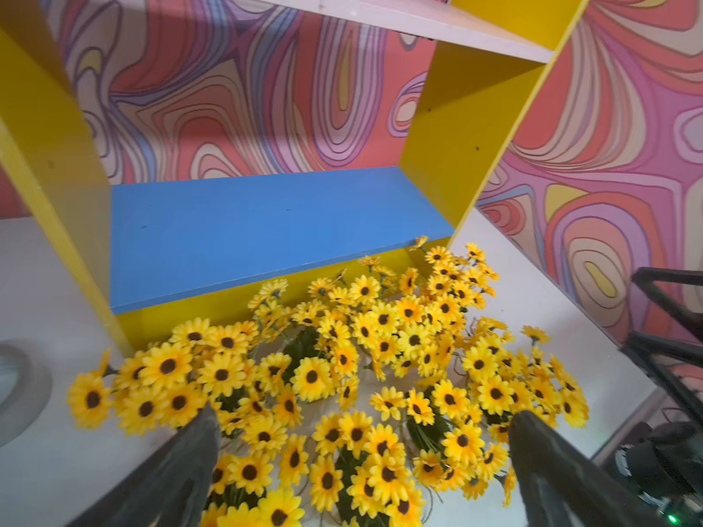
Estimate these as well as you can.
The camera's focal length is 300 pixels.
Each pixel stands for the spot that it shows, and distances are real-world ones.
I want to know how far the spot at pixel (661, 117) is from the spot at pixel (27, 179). 91.4 centimeters
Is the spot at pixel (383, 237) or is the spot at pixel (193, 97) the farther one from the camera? The spot at pixel (193, 97)
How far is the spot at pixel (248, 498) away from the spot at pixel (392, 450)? 13.1 centimeters
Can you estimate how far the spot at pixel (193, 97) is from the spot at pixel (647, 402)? 99.9 centimeters
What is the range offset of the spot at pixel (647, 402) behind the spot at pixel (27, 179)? 33.4 centimeters
